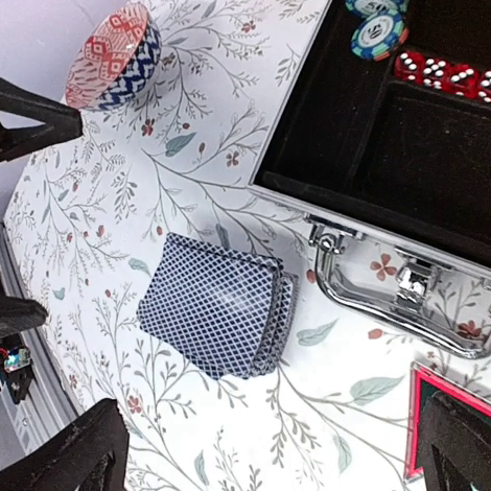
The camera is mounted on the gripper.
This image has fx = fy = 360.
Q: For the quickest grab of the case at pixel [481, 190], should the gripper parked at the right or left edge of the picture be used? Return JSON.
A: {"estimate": "right"}
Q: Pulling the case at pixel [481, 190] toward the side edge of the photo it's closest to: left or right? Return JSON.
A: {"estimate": "right"}
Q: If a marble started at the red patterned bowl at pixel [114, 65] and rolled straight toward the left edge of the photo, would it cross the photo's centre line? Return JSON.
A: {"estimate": "no"}
